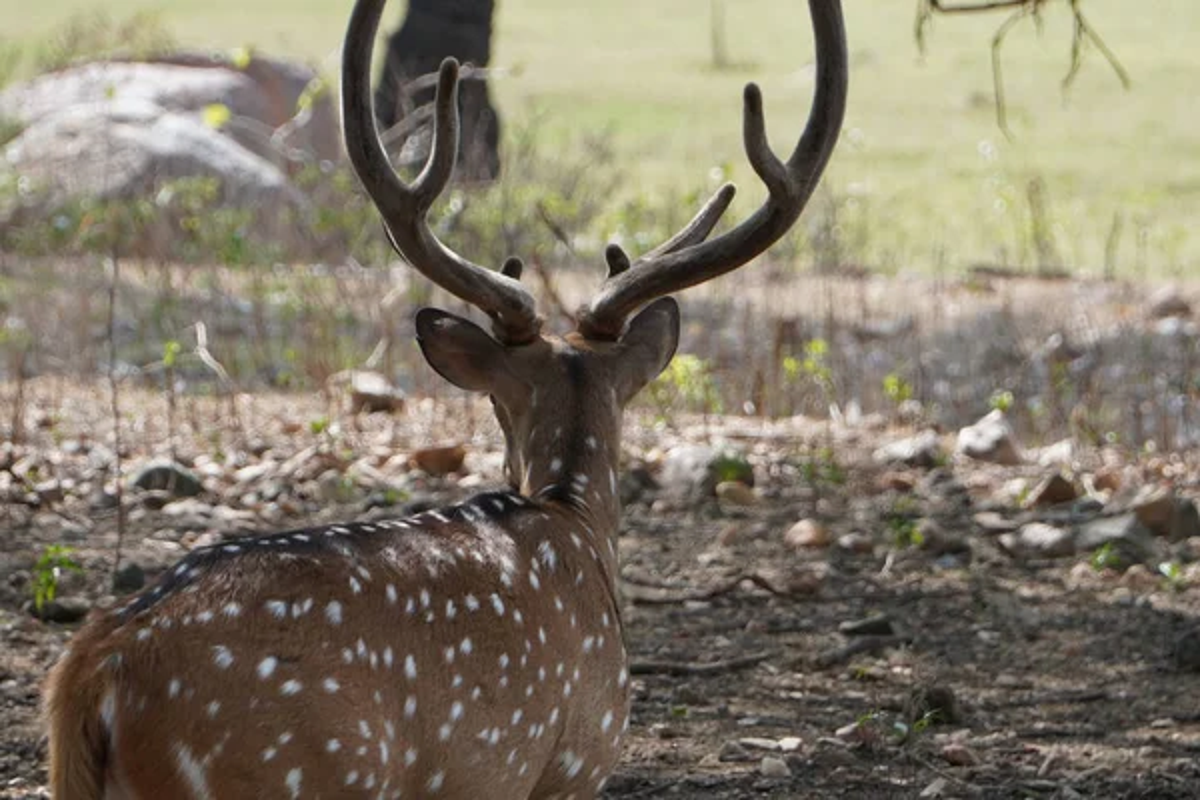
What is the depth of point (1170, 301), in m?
29.109
